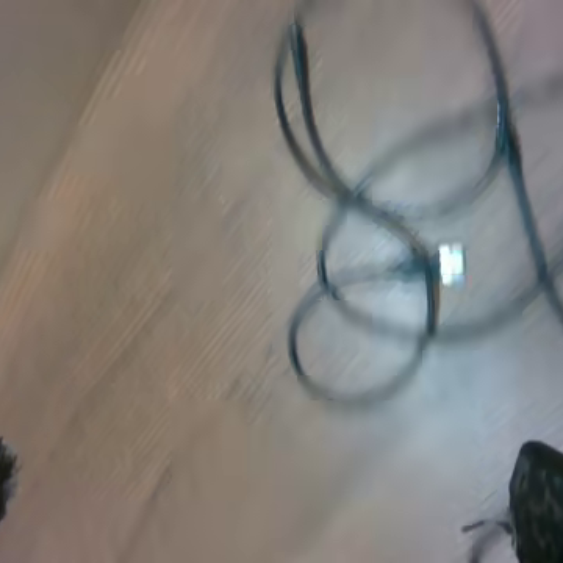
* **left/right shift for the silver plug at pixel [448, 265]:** right by 11.1 cm
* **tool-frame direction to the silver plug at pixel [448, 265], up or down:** down
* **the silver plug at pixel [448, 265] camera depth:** 31.6 cm
